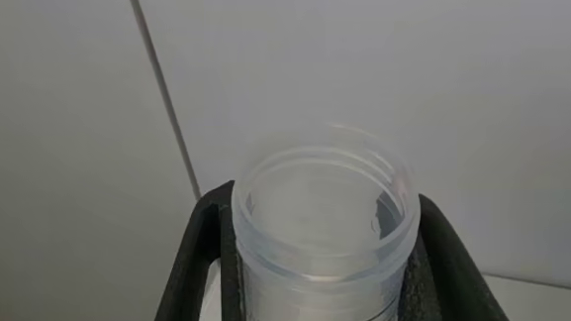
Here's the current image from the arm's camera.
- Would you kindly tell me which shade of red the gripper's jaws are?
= They aren't red; they're black.
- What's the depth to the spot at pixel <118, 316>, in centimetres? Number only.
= 74.0
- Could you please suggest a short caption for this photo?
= Clear cylindrical container held in a gripper
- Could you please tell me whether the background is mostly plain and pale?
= Yes, it is.
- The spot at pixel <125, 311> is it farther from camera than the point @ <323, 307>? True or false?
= True.
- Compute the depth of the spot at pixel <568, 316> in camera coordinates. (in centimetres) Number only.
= 42.3
